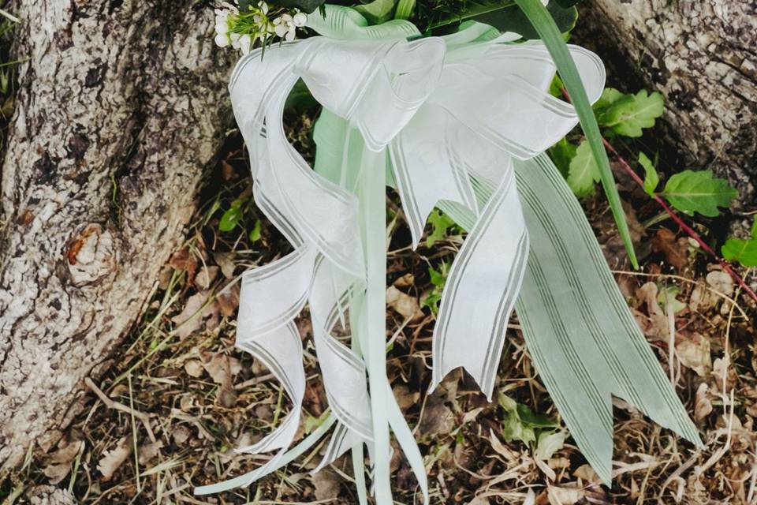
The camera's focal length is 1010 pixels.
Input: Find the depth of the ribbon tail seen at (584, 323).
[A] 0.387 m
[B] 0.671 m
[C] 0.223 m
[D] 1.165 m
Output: [B]
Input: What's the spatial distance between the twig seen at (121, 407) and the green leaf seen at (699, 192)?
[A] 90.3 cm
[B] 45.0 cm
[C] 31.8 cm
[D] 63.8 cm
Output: [B]
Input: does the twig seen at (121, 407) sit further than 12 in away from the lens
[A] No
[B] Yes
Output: [B]
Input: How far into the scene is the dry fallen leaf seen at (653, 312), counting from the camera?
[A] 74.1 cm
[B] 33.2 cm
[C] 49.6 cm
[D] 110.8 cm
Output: [A]
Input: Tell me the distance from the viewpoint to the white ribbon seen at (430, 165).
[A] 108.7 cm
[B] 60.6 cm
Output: [B]
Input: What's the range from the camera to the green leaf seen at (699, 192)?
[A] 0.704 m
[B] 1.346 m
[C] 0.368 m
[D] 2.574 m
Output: [A]
